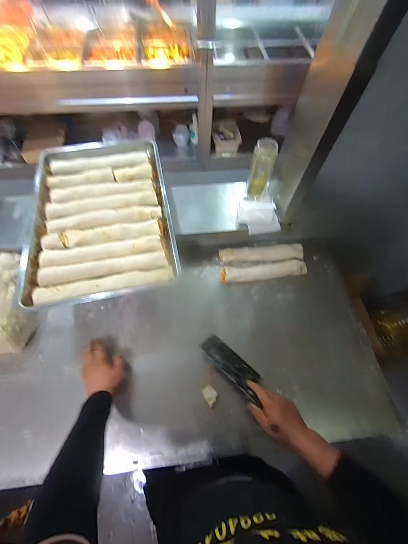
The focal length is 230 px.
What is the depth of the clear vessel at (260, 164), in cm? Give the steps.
Edges: (268, 137), (254, 199)
Physical span ≈ 19.0 cm
Span in the image = sqrt((268 - 254)^2 + (199 - 137)^2) = 64 px
Distance from the camera = focal length * physical span / span in the image = 230 * 19.0 / 64 = 68.3 cm
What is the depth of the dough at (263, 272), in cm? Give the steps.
Edges: (220, 276), (306, 267)
Physical span ≈ 28.4 cm
Span in the image = sqrt((306 - 220)^2 + (276 - 267)^2) = 86 px
Distance from the camera = focal length * physical span / span in the image = 230 * 28.4 / 86 = 76.0 cm
